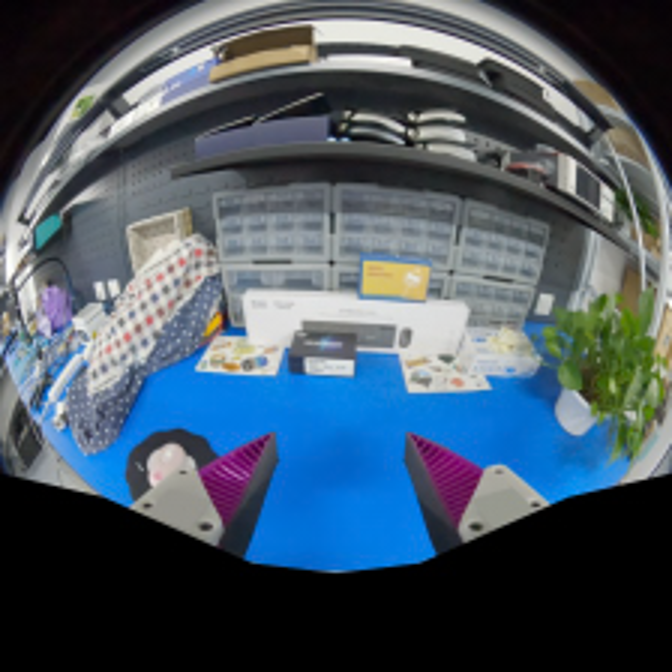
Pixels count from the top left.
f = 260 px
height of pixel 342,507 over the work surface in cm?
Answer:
It's 0.0 cm up.
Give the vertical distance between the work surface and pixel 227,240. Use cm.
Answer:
It's 26.5 cm up.
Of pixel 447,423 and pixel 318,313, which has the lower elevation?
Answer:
Pixel 447,423 is lower.
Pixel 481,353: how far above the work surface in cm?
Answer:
Its height is 6.5 cm.
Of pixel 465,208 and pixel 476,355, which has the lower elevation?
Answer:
Pixel 476,355 is lower.
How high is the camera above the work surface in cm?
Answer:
The camera is at 39.1 cm.
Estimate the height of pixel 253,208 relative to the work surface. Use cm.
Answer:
It's 33.9 cm up.
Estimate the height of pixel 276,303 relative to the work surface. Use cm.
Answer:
It's 12.5 cm up.
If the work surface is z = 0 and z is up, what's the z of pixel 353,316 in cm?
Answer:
Its height is 10.1 cm.
